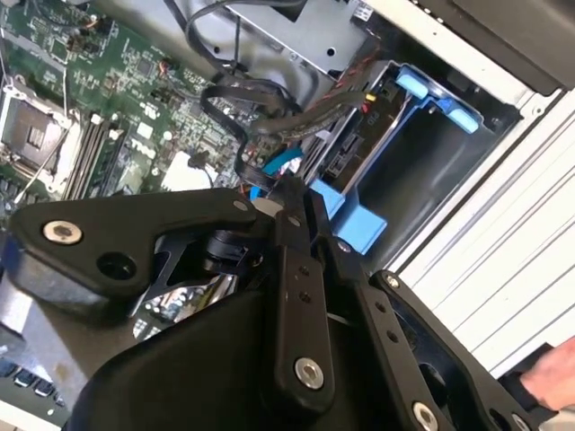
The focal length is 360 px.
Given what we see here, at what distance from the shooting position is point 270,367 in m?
0.065

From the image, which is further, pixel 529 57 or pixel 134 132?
pixel 134 132

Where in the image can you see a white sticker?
(361, 12)

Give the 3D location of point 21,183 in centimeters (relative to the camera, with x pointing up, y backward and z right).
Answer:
(3.3, -38.2, -28.8)

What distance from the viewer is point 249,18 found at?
0.226 m

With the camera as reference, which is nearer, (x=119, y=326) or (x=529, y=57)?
(x=119, y=326)

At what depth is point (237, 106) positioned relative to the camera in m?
0.322

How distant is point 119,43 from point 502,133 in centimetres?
31.6

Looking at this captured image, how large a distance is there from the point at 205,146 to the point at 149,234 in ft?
0.906

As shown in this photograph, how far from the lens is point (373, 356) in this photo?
7.9 centimetres

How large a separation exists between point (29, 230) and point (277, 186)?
95 millimetres

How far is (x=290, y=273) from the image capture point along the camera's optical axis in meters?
0.090

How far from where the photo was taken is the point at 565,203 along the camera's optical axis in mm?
345

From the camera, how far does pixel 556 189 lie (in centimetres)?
34.1

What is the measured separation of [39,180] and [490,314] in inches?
20.61

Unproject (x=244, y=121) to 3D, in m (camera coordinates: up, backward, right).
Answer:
(0.086, -0.331, -0.039)

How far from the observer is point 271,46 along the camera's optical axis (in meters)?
0.314

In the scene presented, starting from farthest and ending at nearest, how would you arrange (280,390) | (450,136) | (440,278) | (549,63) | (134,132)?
(440,278), (134,132), (450,136), (549,63), (280,390)
